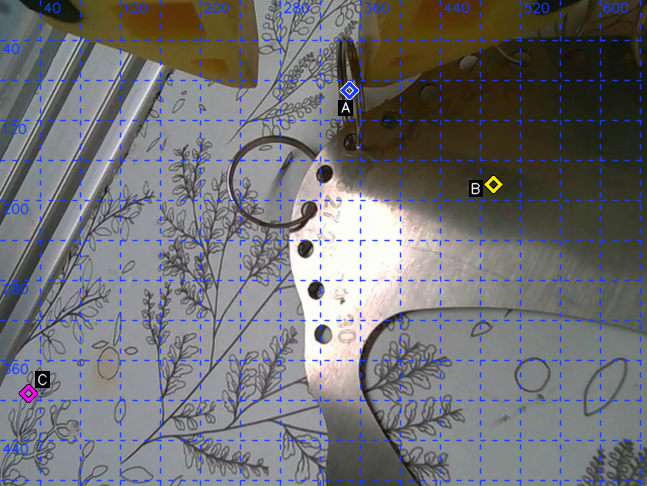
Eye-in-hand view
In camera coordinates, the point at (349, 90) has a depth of 11 centimeters.
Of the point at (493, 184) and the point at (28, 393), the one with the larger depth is the point at (28, 393).
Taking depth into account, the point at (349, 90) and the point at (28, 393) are 13 centimeters apart.
